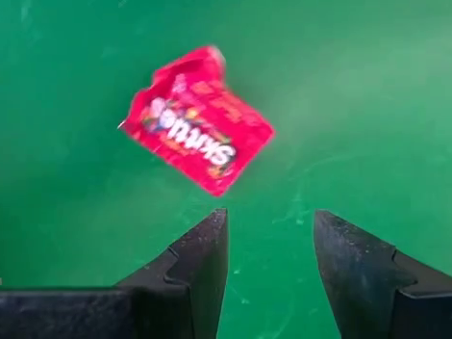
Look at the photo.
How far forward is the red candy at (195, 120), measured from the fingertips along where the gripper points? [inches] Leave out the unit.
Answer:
3.5
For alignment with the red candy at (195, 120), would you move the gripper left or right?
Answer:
left
